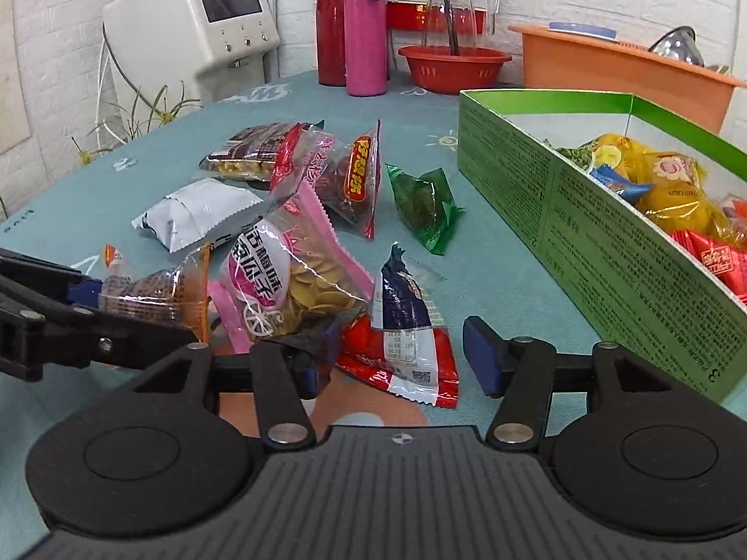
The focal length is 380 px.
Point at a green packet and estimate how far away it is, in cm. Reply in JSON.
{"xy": [427, 203], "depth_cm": 23.3}
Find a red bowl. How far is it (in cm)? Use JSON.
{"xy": [453, 66], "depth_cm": 52.5}
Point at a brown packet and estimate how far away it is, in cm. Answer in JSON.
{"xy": [252, 151], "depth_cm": 30.5}
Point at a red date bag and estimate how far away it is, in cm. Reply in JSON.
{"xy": [345, 182], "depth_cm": 23.2}
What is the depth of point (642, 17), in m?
0.49
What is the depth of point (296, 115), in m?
0.49
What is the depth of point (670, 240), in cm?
11.7
